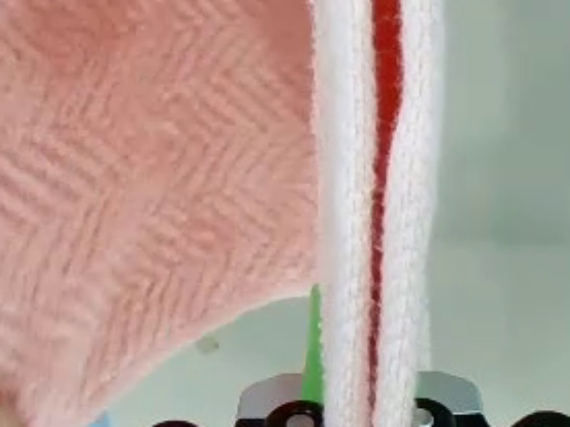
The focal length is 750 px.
Camera-wise, pixel (174, 380) or pixel (494, 194), which is closer?
Pixel (494, 194) is closer.

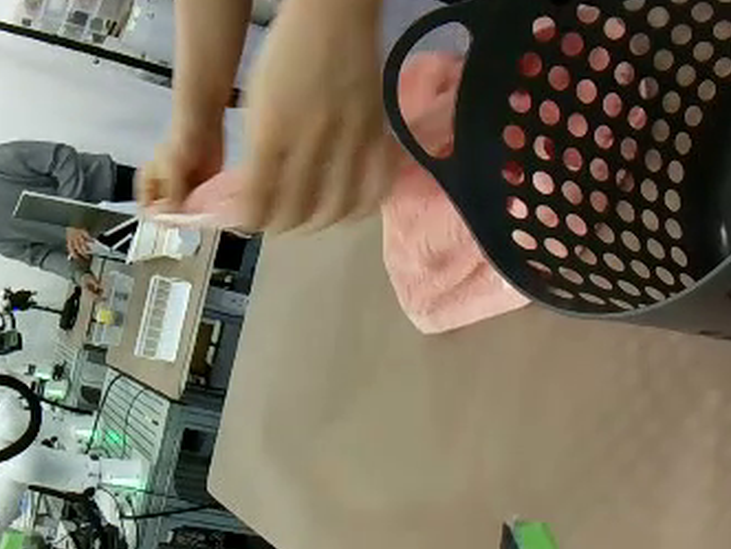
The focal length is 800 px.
Camera-wise, pixel (258, 472) or pixel (183, 340), which is closer?
Pixel (258, 472) is closer.

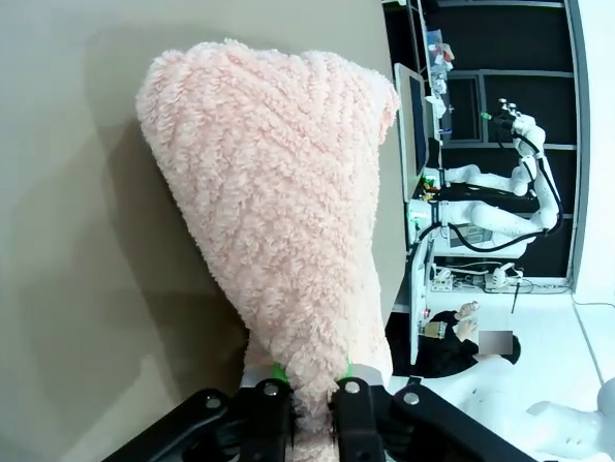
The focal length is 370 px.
Camera-wise, pixel (600, 263) or pixel (3, 296), which is closer?
Pixel (3, 296) is closer.

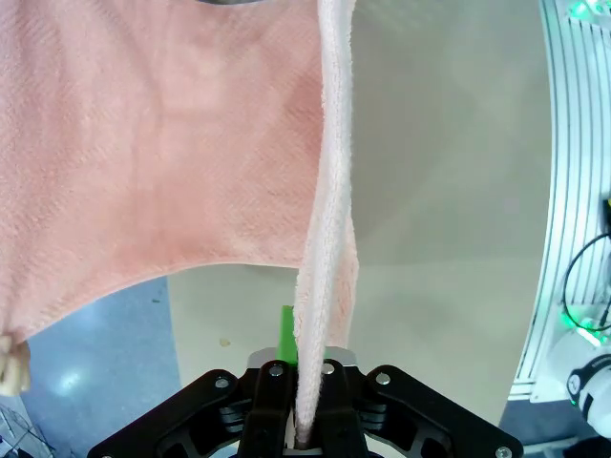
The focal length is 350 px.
Camera-wise, pixel (276, 72) or pixel (90, 329), which is closer?
Pixel (276, 72) is closer.

